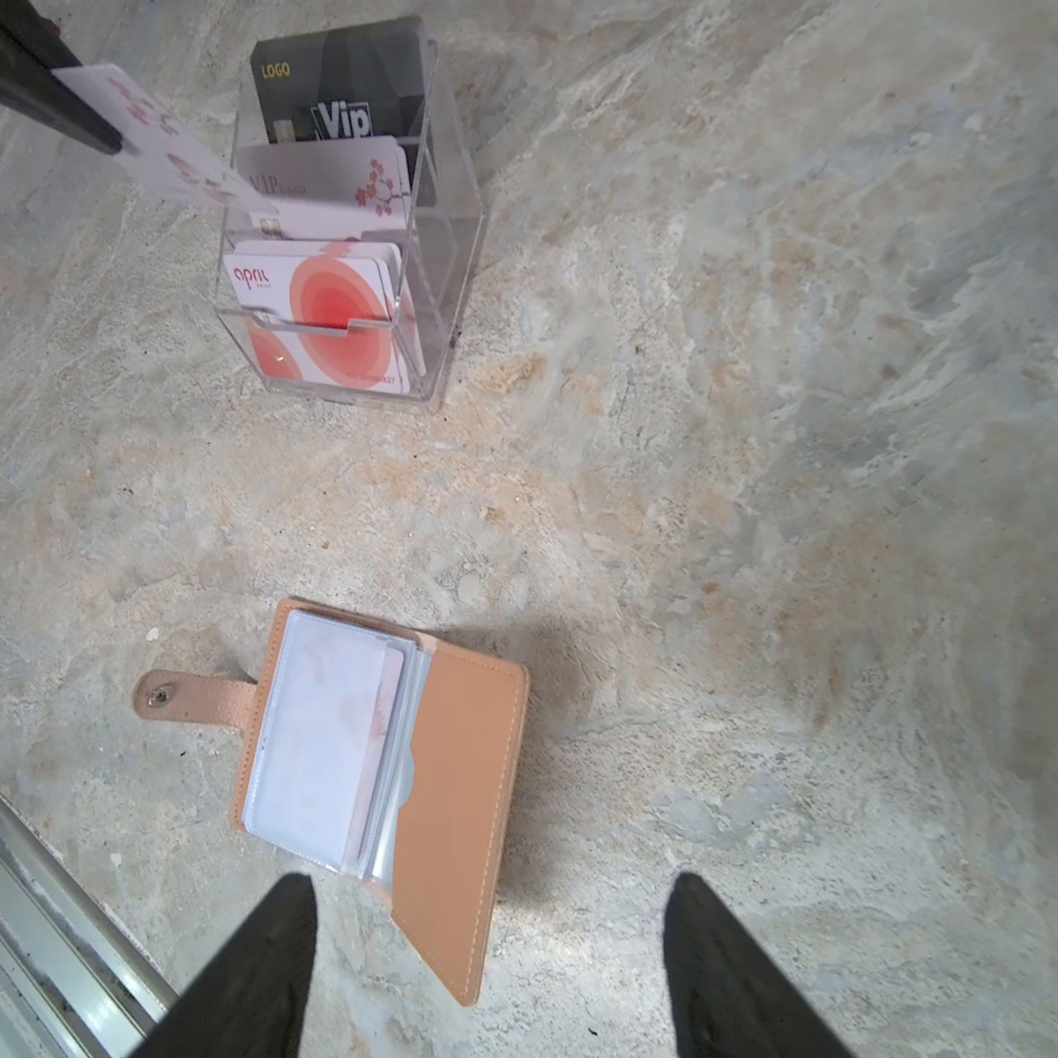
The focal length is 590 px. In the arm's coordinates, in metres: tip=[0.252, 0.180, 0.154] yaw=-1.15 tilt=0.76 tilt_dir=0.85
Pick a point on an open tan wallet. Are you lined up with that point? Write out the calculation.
Open tan wallet: pixel (457, 787)
Where the gripper would land, going straight down: (623, 786)
Gap right in the image ≈ -0.055 m
Gap up in the image ≈ 0.000 m
Image right, in the arm's axes = (cos(yaw), sin(yaw)) = (cos(-1.15), sin(-1.15)) = (0.408, -0.913)
Image up, in the arm's axes = (-sin(yaw), cos(yaw)) = (0.913, 0.408)
Move = gap right × image right + gap up × image up = -0.055 × (0.408, -0.913) + 0.000 × (0.913, 0.408) = (-0.022, 0.050) m
New position = tip + move = (0.252, 0.180) + (-0.022, 0.050) = (0.230, 0.230) m
Length of the move = √((-0.022)² + 0.050²) = 0.055 m
Lined up (within 0.02 m)? 0.055 ≥ 0.02, so no
